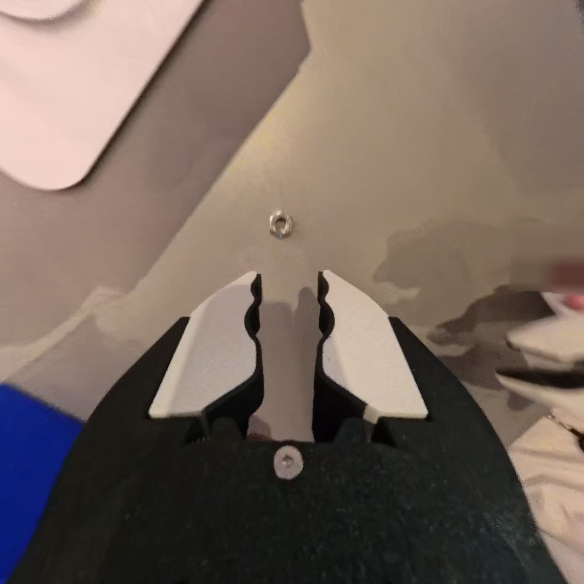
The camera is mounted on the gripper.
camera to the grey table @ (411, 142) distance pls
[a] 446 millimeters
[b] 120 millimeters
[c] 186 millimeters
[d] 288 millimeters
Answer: [c] 186 millimeters
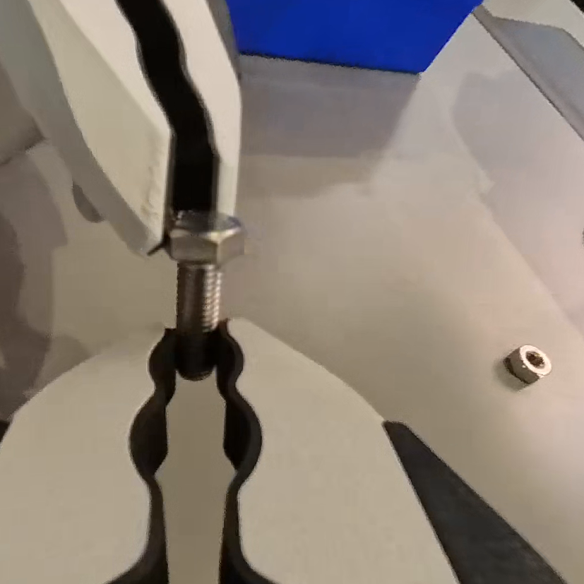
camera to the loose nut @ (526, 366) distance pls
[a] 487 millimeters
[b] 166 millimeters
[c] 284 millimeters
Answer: [c] 284 millimeters
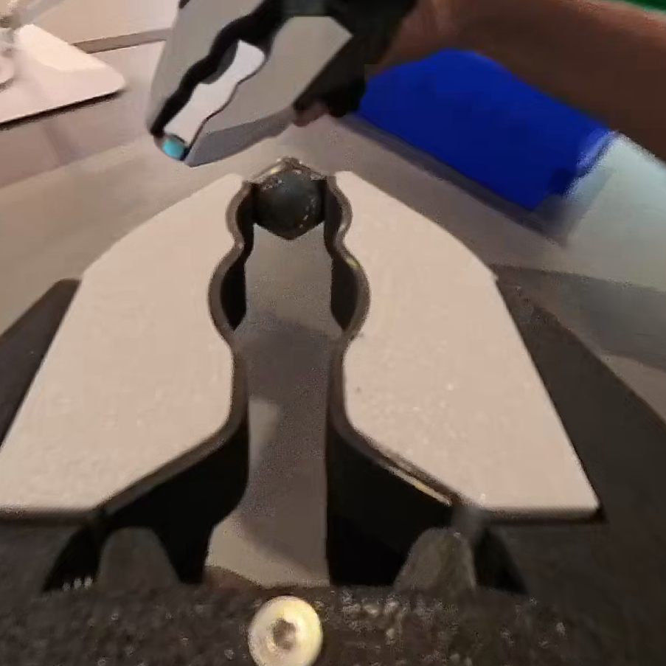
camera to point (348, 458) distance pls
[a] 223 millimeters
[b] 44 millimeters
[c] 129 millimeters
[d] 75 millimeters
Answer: [d] 75 millimeters
